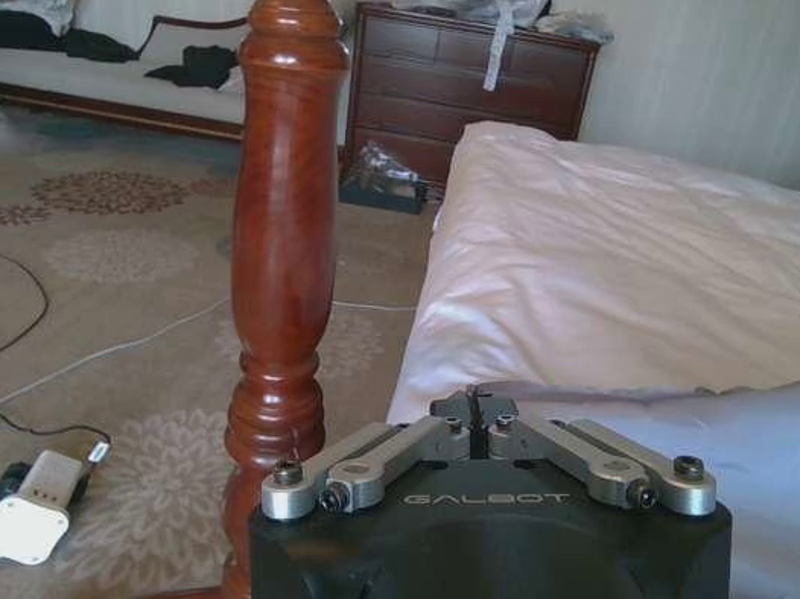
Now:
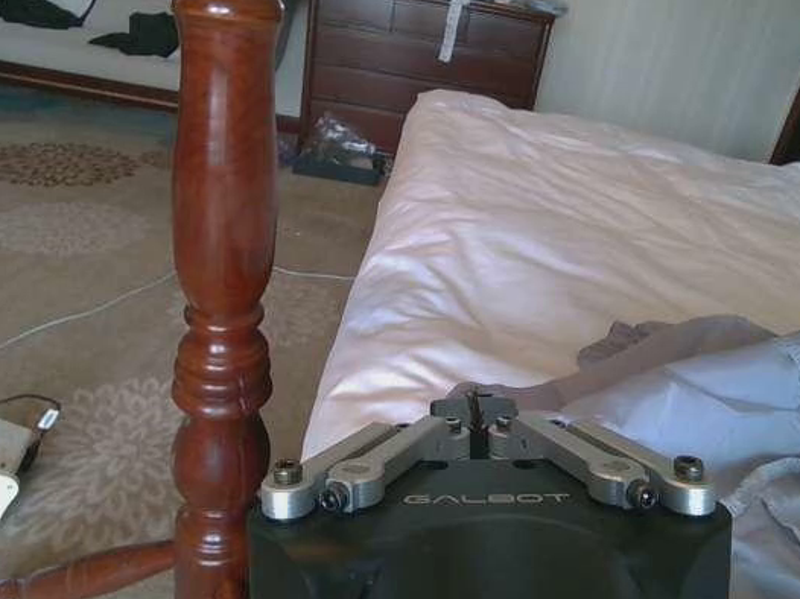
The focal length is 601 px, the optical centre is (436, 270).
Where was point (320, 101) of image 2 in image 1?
[364, 129]
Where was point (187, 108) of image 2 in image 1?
[251, 157]
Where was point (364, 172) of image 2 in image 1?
[407, 200]
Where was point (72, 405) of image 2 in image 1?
[121, 436]
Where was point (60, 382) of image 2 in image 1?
[109, 413]
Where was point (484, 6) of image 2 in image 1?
[528, 36]
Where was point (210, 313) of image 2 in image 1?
[266, 362]
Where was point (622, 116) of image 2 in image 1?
[668, 143]
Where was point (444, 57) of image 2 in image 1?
[489, 86]
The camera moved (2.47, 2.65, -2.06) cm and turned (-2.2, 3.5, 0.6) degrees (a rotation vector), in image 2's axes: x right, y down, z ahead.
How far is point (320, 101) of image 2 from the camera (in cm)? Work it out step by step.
Same point in image 1: (364, 129)
Lens distortion: small
With the camera's turn undone = (364, 129) rotated by (2.2, -3.5, -0.6) degrees = (324, 104)
Shift in x = 324 - 320 = 4 px, too small to triangulate
Depth by eye ≈ 301.1 cm
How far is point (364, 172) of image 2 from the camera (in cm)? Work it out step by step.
Same point in image 1: (407, 200)
Lens distortion: small
With the camera's turn undone = (407, 200) rotated by (2.2, -3.5, -0.6) degrees = (369, 177)
Shift in x = 369 - 364 = 5 px, too small to triangulate
Depth by eye ≈ 289.2 cm
